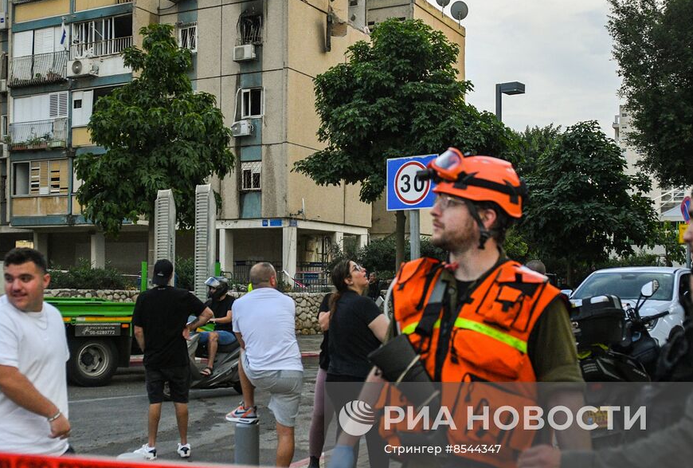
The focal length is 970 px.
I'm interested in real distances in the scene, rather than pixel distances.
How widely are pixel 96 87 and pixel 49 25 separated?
4.09 m

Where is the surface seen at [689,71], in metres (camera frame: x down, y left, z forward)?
(-3.68, -7.75, 21.93)

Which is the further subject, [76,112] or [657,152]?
[76,112]

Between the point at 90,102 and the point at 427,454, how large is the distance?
36334 mm

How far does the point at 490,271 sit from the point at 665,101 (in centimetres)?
2034

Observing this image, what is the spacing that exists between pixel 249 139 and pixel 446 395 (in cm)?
3338

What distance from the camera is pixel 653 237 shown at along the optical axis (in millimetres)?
24600

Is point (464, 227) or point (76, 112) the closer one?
point (464, 227)

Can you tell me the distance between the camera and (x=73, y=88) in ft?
125

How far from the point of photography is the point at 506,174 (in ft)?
10.7

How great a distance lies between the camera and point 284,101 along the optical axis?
35.2 meters

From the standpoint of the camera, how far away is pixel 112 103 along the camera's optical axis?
25464 millimetres

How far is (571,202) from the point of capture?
920 inches

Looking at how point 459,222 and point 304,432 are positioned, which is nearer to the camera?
point 459,222

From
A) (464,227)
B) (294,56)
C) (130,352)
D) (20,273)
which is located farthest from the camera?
(294,56)

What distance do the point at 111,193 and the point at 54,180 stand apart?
14397 mm

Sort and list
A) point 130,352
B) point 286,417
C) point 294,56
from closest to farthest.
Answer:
point 286,417 → point 130,352 → point 294,56

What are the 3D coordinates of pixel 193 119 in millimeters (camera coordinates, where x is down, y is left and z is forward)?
(-2975, 3986, 25104)

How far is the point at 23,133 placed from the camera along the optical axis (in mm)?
39537

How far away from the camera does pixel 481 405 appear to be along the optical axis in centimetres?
310

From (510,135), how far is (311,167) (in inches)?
246

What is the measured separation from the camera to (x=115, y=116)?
25.1 metres

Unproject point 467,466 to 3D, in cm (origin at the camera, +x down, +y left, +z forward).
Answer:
(75, -40, 322)
